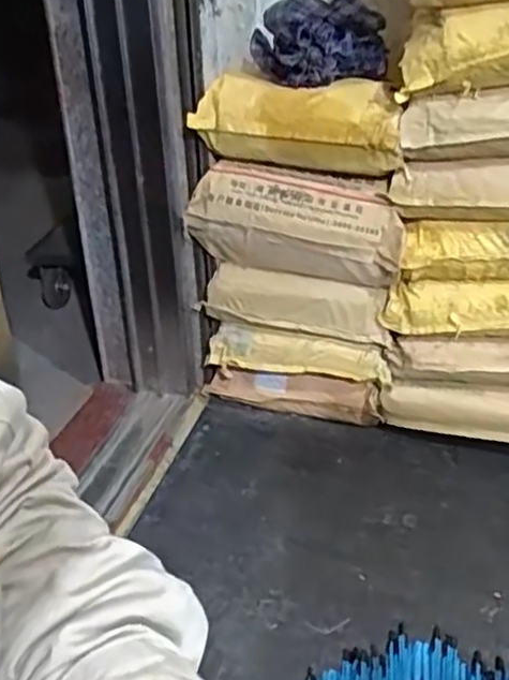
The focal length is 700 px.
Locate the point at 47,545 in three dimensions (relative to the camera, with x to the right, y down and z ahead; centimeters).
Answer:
(-8.8, 8.8, 30.5)

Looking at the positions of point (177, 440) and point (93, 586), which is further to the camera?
point (177, 440)

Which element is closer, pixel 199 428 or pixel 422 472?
pixel 422 472

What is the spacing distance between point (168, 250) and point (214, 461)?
483 millimetres

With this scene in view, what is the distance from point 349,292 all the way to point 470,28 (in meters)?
0.554

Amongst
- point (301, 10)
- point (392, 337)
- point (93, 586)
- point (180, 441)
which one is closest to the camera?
point (93, 586)

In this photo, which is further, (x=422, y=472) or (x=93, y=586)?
(x=422, y=472)

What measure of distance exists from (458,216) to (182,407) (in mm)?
776

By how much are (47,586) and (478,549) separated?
3.823 feet

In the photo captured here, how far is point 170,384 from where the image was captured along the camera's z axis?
1697 mm

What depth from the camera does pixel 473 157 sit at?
1.317 meters

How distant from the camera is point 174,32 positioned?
1322 millimetres

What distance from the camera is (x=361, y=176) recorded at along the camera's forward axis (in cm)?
139.4

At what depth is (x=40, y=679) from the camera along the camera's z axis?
0.259 metres

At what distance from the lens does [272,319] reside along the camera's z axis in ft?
5.052

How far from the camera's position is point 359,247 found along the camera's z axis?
4.671 feet

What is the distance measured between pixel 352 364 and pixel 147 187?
586 millimetres

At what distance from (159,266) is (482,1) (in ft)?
2.774

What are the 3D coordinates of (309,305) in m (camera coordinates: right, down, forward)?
(0.119, -0.076, 1.516)

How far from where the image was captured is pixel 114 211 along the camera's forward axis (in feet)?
5.094

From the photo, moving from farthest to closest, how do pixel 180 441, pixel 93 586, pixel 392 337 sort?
pixel 180 441
pixel 392 337
pixel 93 586

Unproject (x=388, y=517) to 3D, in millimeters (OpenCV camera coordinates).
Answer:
(261, 345, 1361)

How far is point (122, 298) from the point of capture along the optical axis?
1.656 m
